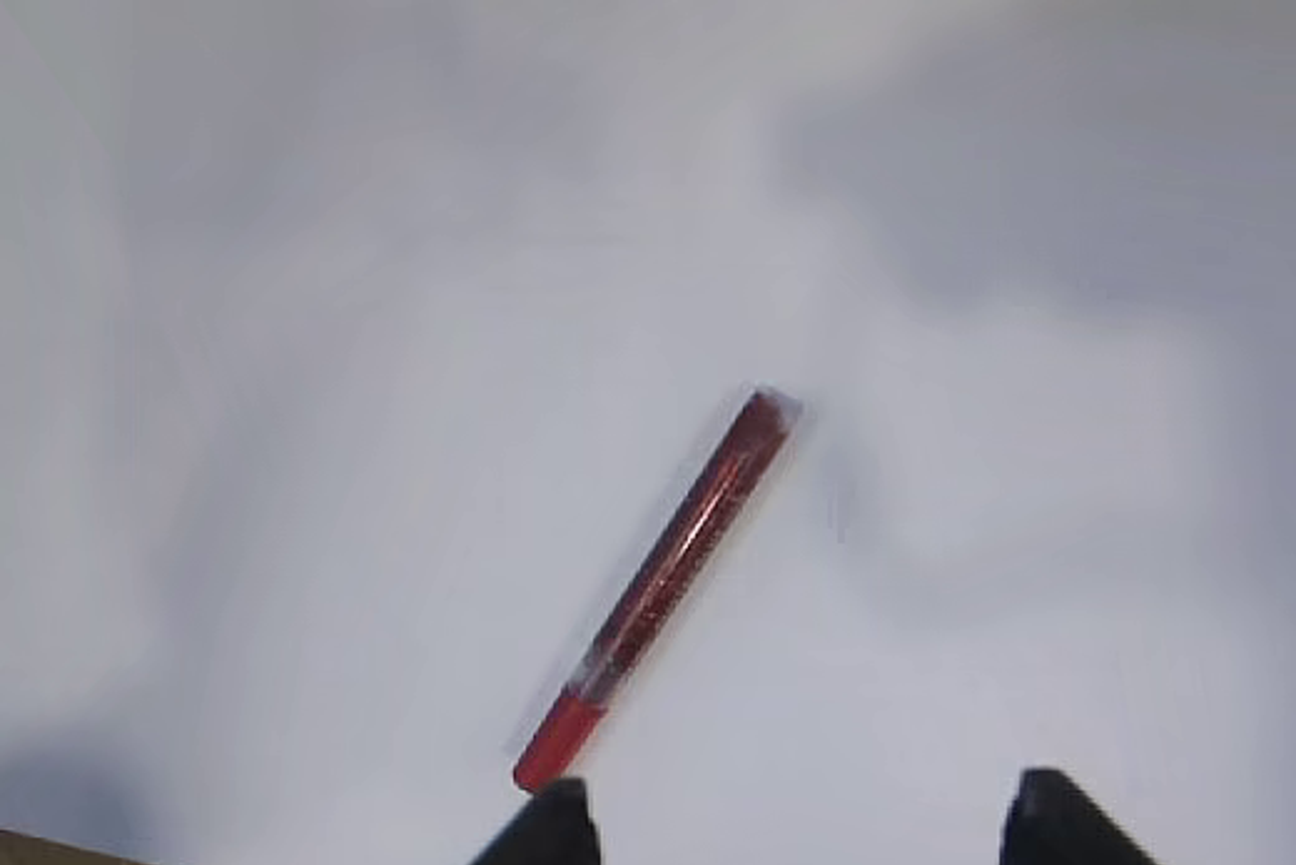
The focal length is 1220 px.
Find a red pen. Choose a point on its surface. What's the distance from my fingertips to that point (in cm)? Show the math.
Where the fingertips would meet: pixel (791, 809), depth: about 12.1 cm
Red pen: pixel (661, 592), depth: about 32.9 cm
Ahead = object depth - fingertip depth = 32.9 - 12.1 = 20.8 cm
Right of the fingertips: about -3.7 cm
Down from the fingertips: about -1.5 cm
Straight-line distance = sqrt(ahead^2 + right^2 + down^2) = sqrt(20.8^2 + (-3.7)^2 + (-1.5)^2) = 21.2 cm
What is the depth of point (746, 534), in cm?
33.4
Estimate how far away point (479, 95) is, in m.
0.333
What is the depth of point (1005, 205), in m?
0.306
